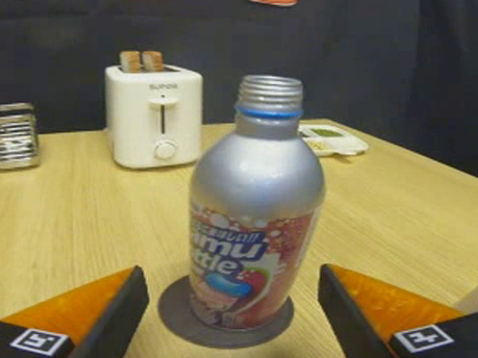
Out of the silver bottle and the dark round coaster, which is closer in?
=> silver bottle
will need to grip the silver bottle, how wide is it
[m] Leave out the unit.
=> 0.064
